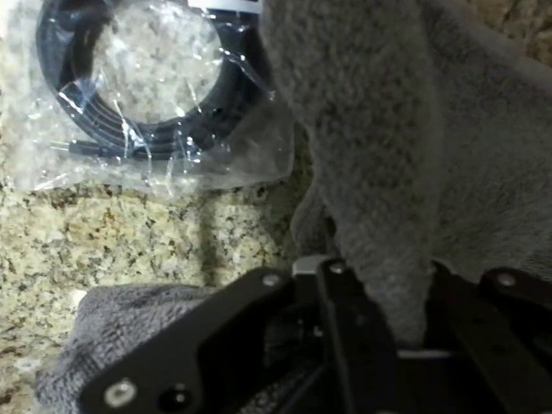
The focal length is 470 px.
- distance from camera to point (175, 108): 11.0 in
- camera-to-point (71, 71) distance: 11.2 in
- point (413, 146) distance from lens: 4.3 in
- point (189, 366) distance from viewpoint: 3.6 in
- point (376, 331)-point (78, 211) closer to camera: point (376, 331)
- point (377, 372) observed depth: 3.2 in
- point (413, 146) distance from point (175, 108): 7.8 in
